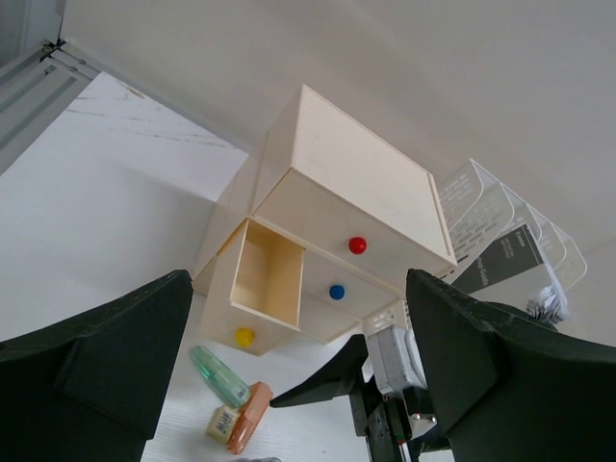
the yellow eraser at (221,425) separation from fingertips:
32.4 centimeters.
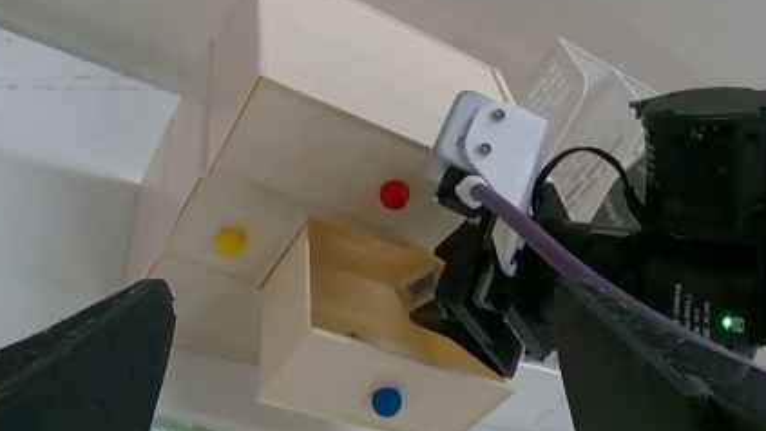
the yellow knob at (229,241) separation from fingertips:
32.3 centimeters.
